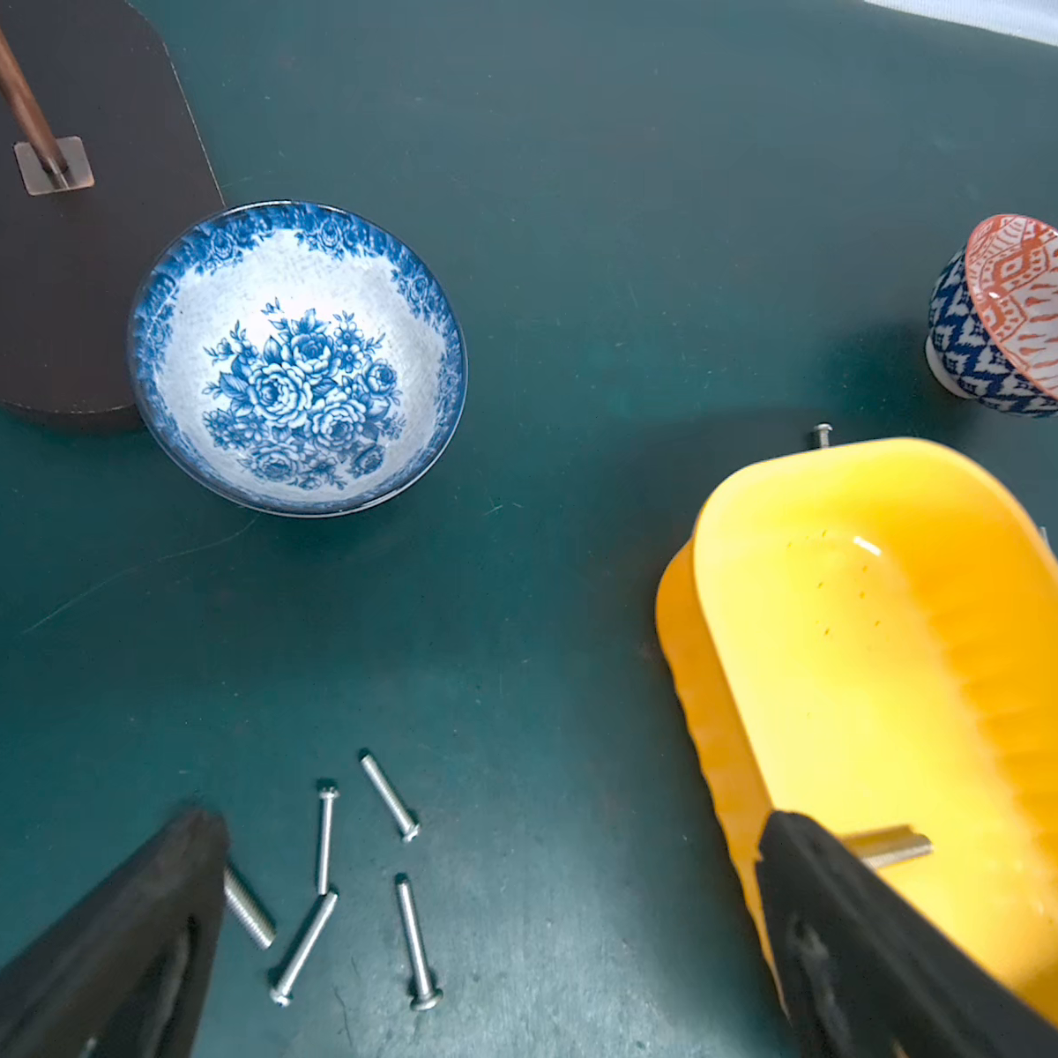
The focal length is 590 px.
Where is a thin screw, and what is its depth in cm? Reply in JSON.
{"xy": [429, 994], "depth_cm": 20.7}
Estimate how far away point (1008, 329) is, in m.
0.37
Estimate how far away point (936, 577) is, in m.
0.30
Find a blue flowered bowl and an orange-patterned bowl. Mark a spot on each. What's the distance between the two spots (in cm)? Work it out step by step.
Blue flowered bowl: pixel (294, 336), depth ~ 25.3 cm
Orange-patterned bowl: pixel (1029, 321), depth ~ 36.0 cm
Gap in the image plane ~ 41.3 cm
Depth gap = 36.0 - 25.3 = 10.7 cm
Distance = sqrt(gap in the image plane**2 + depth gap**2) = sqrt(41.3**2 + 10.7**2) = 42.7 cm
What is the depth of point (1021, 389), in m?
0.30
